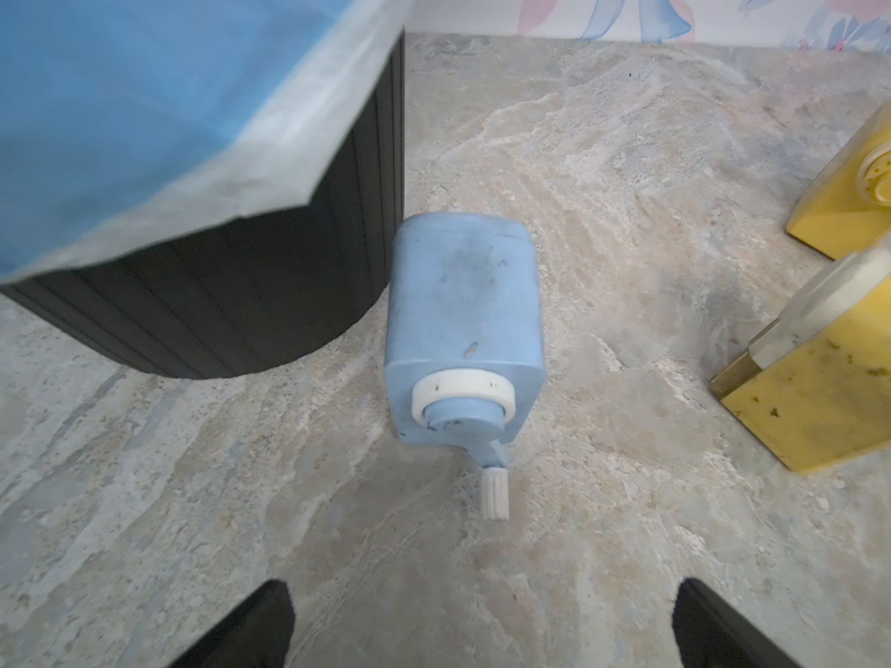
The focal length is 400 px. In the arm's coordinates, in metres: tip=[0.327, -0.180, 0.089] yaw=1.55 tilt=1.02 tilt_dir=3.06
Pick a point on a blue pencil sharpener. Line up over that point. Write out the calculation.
Blue pencil sharpener: at (466, 340)
Spot straight below the gripper: (465, 607)
Error right in the image ≈ -0.006 m
Error up in the image ≈ 0.066 m
Image right, in the arm's axes = (cos(yaw), sin(yaw)) = (cos(1.55), sin(1.55)) = (0.021, 1.000)
Image up, in the arm's axes = (-sin(yaw), cos(yaw)) = (-1.000, 0.021)
Move = error right * image right + error up * image up = -0.006 * (0.021, 1.000) + 0.066 * (-1.000, 0.021) = (-0.066, -0.005) m
New position = tip + move = (0.327, -0.180) + (-0.066, -0.005) = (0.261, -0.185) m
Length of the move = sqrt((-0.066)^2 + (-0.005)^2) = 0.066 m
Lined up already (within 0.02 m)? 0.066 >= 0.02, so no
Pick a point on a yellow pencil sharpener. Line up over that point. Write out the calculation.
Yellow pencil sharpener: at (878, 365)
Spot straight below the gripper: (465, 607)
Error right in the image ≈ 0.149 m
Error up in the image ≈ 0.071 m
Image right, in the arm's axes = (cos(yaw), sin(yaw)) = (cos(1.55), sin(1.55)) = (0.021, 1.000)
Image up, in the arm's axes = (-sin(yaw), cos(yaw)) = (-1.000, 0.021)
Move = error right * image right + error up * image up = 0.149 * (0.021, 1.000) + 0.071 * (-1.000, 0.021) = (-0.068, 0.150) m
New position = tip + move = (0.327, -0.180) + (-0.068, 0.150) = (0.259, -0.030) m
Length of the move = sqrt((-0.068)^2 + 0.150^2) = 0.165 m
Lined up already (within 0.02 m)? 0.165 >= 0.02, so no
